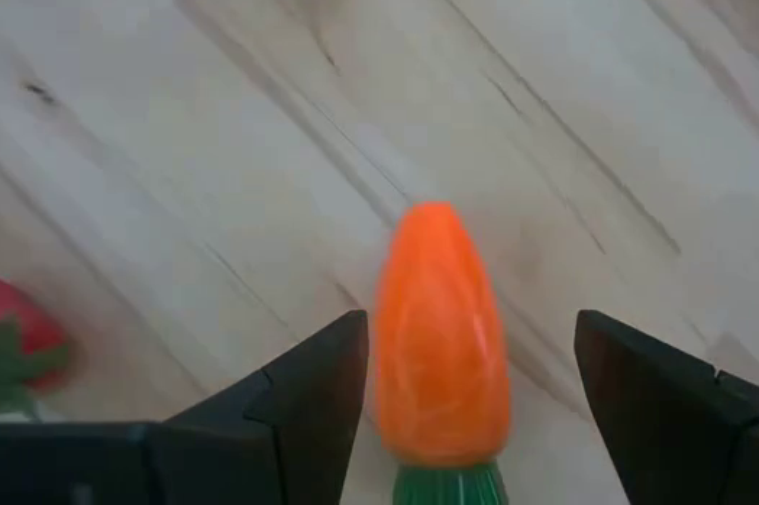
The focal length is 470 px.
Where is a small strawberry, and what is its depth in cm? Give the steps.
Position in the image: (16, 350)
Edges: (16, 288), (16, 410)
Size in pixels = 410 - 288 = 122 px
Actual size ~ 3.4 cm
Depth = focal length * actual size / size in pixels = 470 * 3.4 / 122 = 13.1 cm
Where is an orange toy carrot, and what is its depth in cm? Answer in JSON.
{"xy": [442, 366], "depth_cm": 12.1}
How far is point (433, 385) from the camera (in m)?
0.120
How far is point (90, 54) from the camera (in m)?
0.155
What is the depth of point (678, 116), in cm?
18.3
